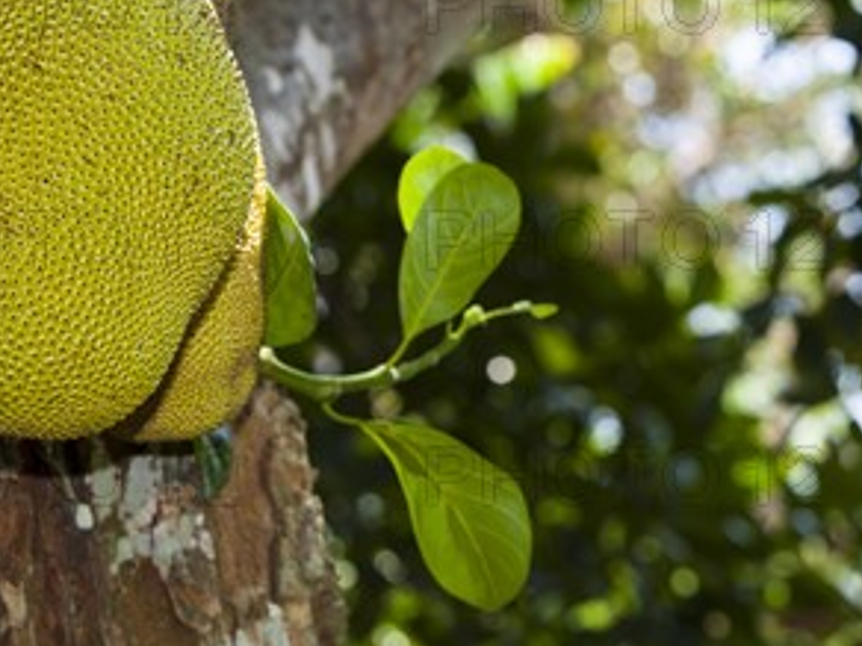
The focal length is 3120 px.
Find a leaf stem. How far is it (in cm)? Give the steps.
Pixel: (391, 367)
Opposite edges: (264, 376), (553, 311)
Size in the image = √((553 − 264)² + (376 − 311)²) = 296 px
Actual size ≈ 16.5 cm
Distance = focal length × actual size ÷ size in the image = 3120 × 16.5 ÷ 296 = 173.9 cm
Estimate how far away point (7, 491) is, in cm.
162.9
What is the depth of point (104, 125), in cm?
138.3
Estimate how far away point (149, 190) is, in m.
1.388
